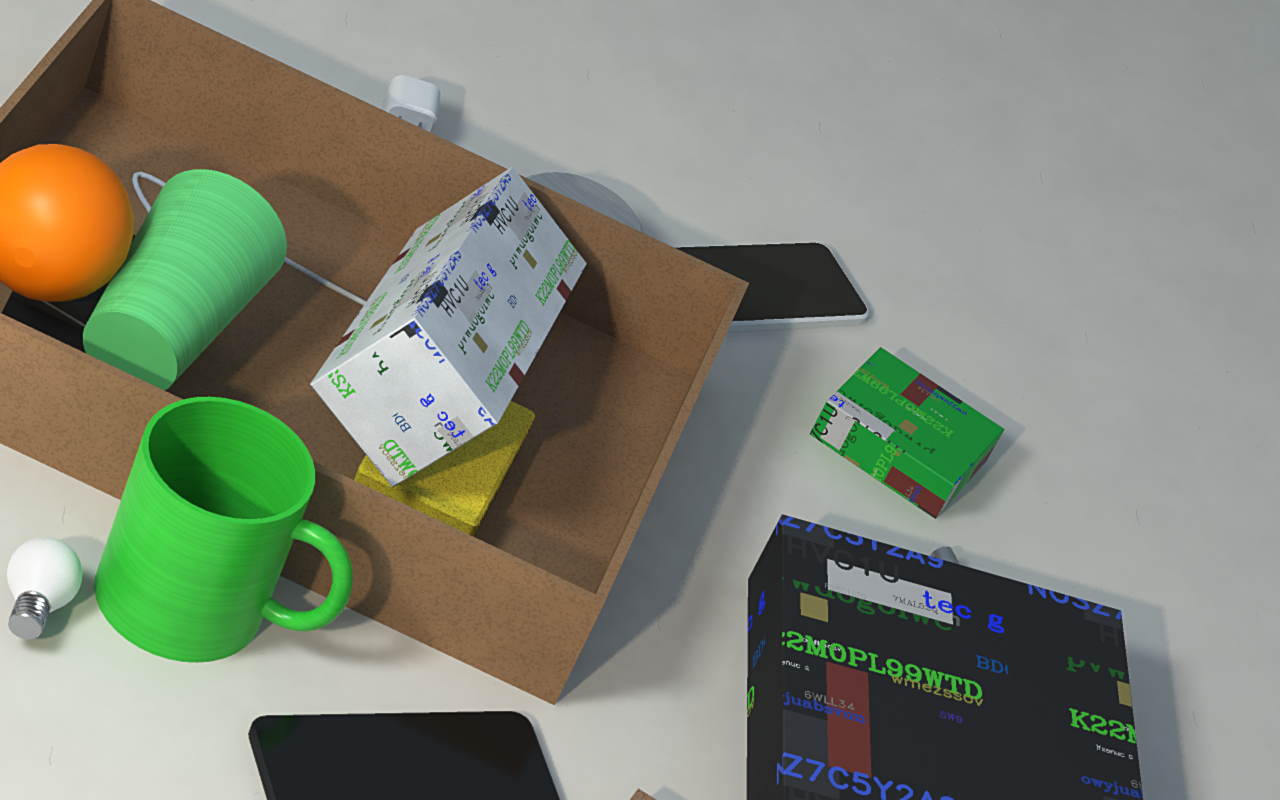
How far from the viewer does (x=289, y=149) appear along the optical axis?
6.195 feet

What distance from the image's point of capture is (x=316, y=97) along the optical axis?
6.111ft

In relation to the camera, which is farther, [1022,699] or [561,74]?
[561,74]

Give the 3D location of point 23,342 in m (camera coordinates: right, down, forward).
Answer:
(-0.305, -0.028, 1.630)

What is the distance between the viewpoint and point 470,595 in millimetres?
1645

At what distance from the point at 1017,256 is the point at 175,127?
1.817 feet

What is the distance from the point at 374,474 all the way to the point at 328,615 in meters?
0.128

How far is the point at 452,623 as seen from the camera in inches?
65.32

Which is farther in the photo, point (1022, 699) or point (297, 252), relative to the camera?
point (297, 252)

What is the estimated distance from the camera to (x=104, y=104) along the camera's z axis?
6.225ft

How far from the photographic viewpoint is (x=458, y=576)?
1.640 meters

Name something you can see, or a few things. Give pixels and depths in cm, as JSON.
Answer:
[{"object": "bulb", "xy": [41, 583], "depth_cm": 157.3}]

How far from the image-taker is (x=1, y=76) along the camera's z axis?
6.197 ft

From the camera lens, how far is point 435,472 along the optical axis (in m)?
1.726

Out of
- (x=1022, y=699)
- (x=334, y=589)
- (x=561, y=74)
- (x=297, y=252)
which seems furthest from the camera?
(x=561, y=74)

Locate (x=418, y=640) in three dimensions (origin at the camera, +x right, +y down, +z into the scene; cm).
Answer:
(-11.2, 12.2, 167.2)

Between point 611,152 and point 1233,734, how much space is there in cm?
52.7

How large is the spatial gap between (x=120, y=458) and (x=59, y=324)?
9.5cm
